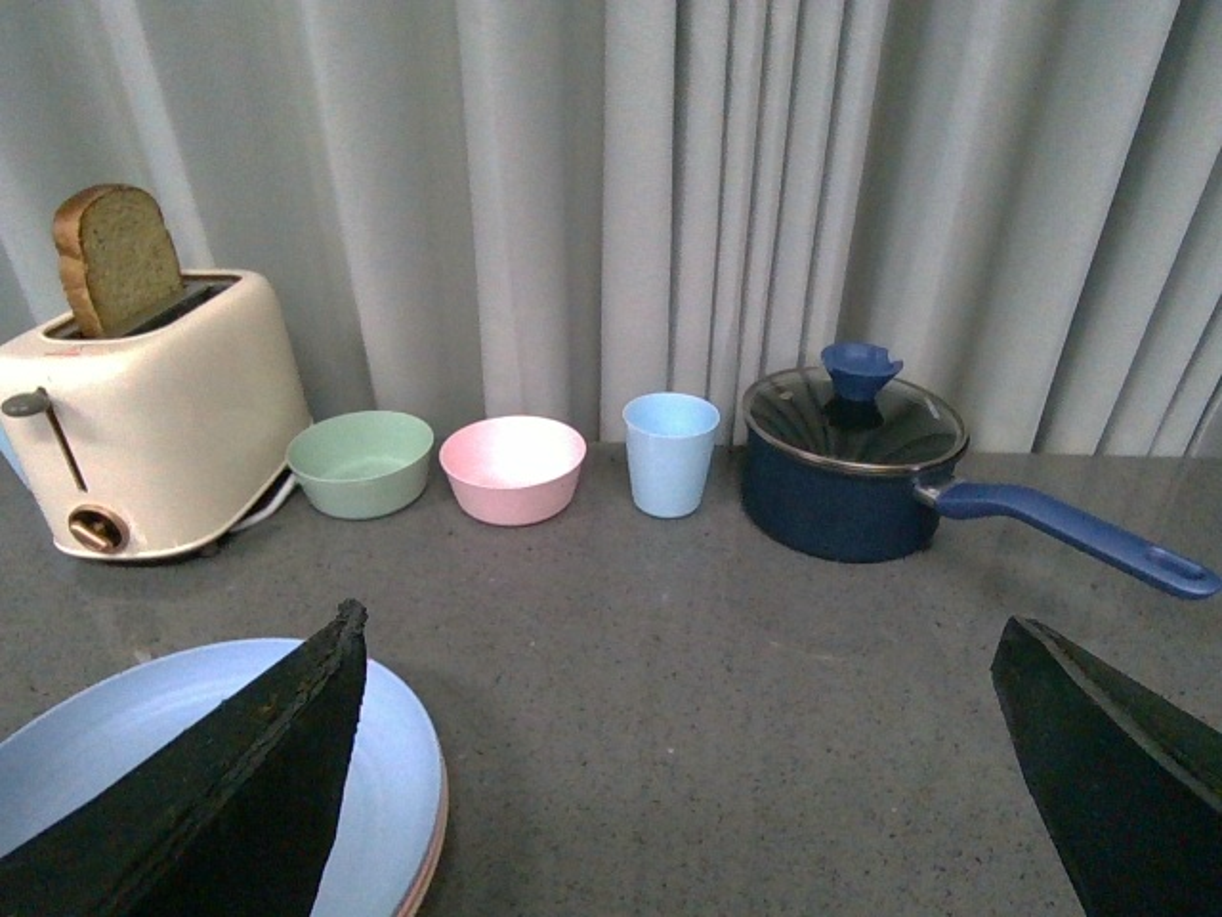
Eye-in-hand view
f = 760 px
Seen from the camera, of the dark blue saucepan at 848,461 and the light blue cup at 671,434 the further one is the light blue cup.
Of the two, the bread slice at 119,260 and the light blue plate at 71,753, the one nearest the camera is the light blue plate.
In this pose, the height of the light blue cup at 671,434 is 8.1 centimetres.
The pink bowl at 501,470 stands 4.6 centimetres high.
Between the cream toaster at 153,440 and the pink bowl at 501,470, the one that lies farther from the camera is the pink bowl.
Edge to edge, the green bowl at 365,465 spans 11.5 centimetres.
